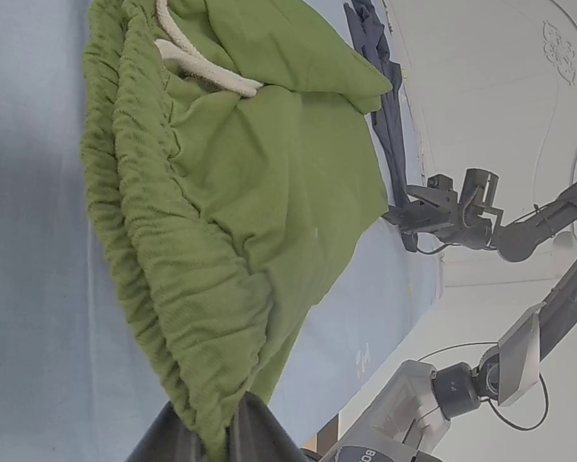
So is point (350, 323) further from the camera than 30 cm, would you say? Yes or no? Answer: Yes
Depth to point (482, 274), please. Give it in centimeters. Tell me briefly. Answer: Roughly 96 cm.
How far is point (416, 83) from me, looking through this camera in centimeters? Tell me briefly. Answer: The depth is 109 cm.
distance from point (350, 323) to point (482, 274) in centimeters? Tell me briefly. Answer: approx 80 cm
